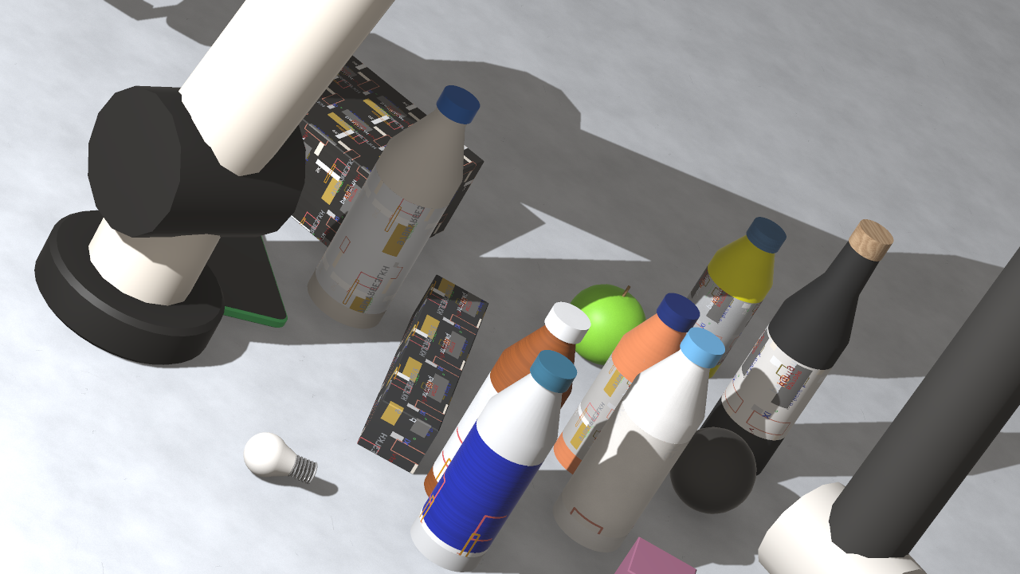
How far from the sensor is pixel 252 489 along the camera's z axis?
7.799 ft

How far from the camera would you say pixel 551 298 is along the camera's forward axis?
2790 mm

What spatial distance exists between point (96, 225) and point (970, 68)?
1380mm

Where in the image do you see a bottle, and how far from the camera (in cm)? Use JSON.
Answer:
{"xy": [638, 446], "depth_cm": 247.5}

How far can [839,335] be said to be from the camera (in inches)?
104.20

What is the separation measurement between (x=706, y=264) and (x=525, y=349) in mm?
579

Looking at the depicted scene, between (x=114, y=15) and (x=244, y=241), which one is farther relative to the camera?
(x=114, y=15)

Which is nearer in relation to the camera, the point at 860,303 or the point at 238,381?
the point at 238,381

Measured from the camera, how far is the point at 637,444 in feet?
8.12

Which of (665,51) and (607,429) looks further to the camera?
(665,51)

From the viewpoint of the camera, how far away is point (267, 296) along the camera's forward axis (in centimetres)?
256.8

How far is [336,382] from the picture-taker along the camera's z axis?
8.321ft

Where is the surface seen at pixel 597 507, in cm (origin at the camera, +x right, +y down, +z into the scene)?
(6.4, 16.2, 250.5)

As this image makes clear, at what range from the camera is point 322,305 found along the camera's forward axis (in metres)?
2.60

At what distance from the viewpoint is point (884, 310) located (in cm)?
306.1

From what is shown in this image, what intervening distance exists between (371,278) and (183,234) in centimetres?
22.5

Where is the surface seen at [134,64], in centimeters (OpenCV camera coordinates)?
(-30.4, -18.0, 276.3)

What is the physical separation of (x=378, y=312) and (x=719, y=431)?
277 millimetres
